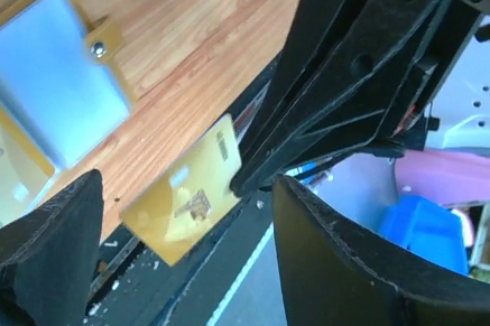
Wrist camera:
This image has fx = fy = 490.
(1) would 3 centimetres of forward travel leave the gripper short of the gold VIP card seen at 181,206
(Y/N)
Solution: N.
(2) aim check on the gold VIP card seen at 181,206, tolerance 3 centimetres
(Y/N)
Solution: N.
